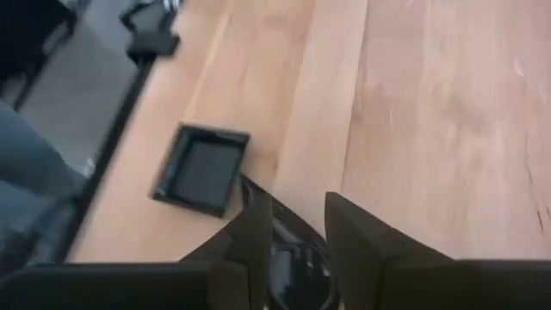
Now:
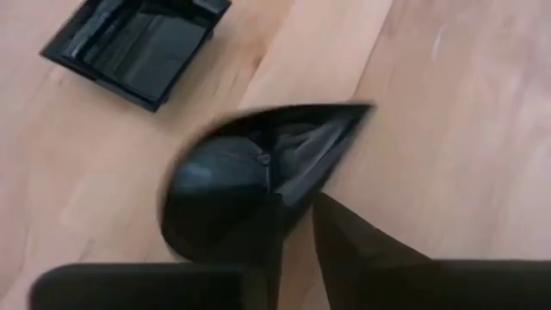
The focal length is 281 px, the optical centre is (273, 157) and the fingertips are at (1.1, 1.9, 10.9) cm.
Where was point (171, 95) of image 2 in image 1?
[229, 203]
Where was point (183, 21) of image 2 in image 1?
[227, 147]
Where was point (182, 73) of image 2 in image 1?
[231, 186]
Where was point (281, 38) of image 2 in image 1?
[288, 145]
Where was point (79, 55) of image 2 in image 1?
[169, 191]
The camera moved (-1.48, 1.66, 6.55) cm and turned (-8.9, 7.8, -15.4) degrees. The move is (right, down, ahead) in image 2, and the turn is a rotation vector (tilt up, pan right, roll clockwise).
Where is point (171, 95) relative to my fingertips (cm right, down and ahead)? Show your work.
Same point in image 1: (229, 203)
Lens distortion: small
Without the rotation = (229, 203) rotated by (8.9, -7.8, 15.4) degrees = (185, 141)
Parallax in y = 141 - 95 = 46 px
Pixels from centre = 141 - 157 = -16 px
Depth = (focal length * move down - pixels from centre * move ahead) / parallax = (281 * 1.66 - (-16) * 6.55) / 46 = (466.46 - (-104.8)) / 46 = 571.26 / 46 = 12.4 cm
Right of the camera = (x - centre x) * depth / focal length = (171 - 273) * 12.4 / 281 = -4.5 cm
Down from the camera = (y - centre y) * depth / focal length = (95 - 157) * 12.4 / 281 = -2.7 cm
From the fingertips = (right, down, depth) - fingertips = (-4.5, -2.7, 12.4) - (1.1, 1.9, 10.9) = (-5.6, -4.6, 1.5) cm
Between the fingers? no
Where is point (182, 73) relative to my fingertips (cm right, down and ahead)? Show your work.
Same point in image 1: (231, 186)
Lens distortion: small
Without the rotation = (231, 186) rotated by (8.9, -7.8, 15.4) degrees = (191, 125)
Parallax in y = 125 - 73 = 52 px
Pixels from centre = 125 - 157 = -32 px
Depth = (focal length * move down - pixels from centre * move ahead) / parallax = (281 * 1.66 - (-32) * 6.55) / 52 = (466.46 - (-209.6)) / 52 = 676.06 / 52 = 13.0 cm
Right of the camera = (x - centre x) * depth / focal length = (182 - 273) * 13.0 / 281 = -4.2 cm
Down from the camera = (y - centre y) * depth / focal length = (73 - 157) * 13.0 / 281 = -3.9 cm
From the fingertips = (right, down, depth) - fingertips = (-4.2, -3.9, 13.0) - (1.1, 1.9, 10.9) = (-5.3, -5.8, 2.1) cm
Between the fingers? no
